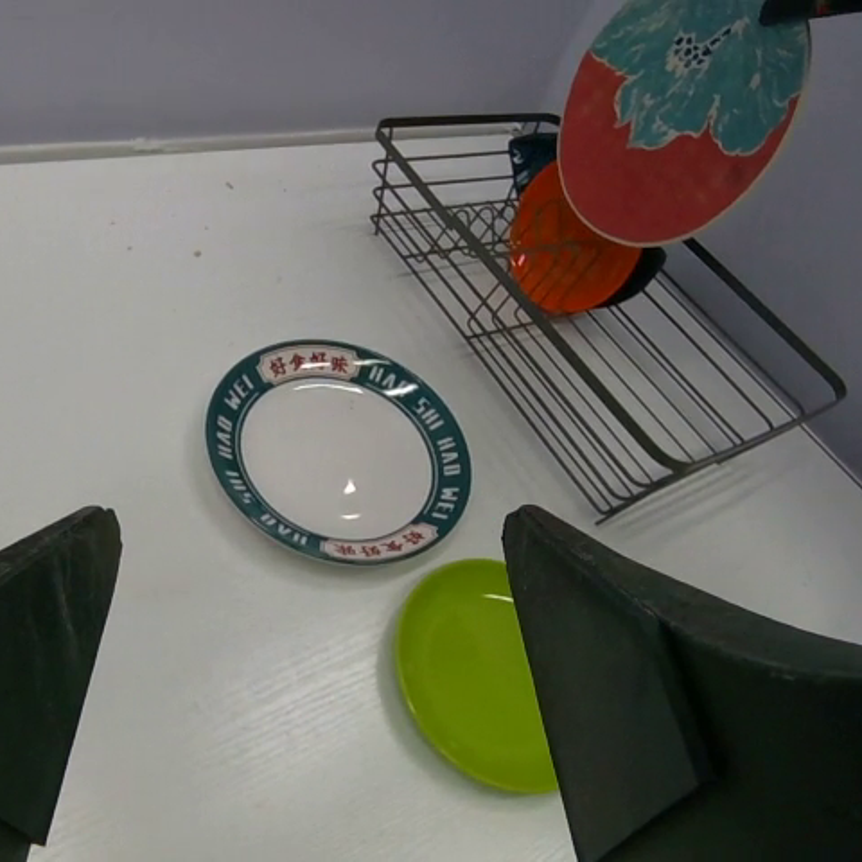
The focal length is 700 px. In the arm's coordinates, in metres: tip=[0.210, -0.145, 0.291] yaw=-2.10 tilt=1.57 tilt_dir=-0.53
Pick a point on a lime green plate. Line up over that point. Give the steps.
Lime green plate: pixel (464, 668)
Spot straight below the gripper: (187, 803)
Error right in the image ≈ 0.164 m
Error up in the image ≈ 0.086 m
Image right, in the arm's axes = (cos(yaw), sin(yaw)) = (cos(-2.10), sin(-2.10)) = (-0.505, -0.863)
Image up, in the arm's axes = (-sin(yaw), cos(yaw)) = (0.863, -0.505)
Move = error right · image right + error up · image up = 0.164 · (-0.505, -0.863) + 0.086 · (0.863, -0.505) = (-0.009, -0.185) m
Target = tip + move = (0.210, -0.145) + (-0.009, -0.185) = (0.201, -0.330) m
Length of the move = √((-0.009)² + (-0.185)²) = 0.185 m
Lined up to begin with (within 0.02 m)? 0.185 ≥ 0.02, so no
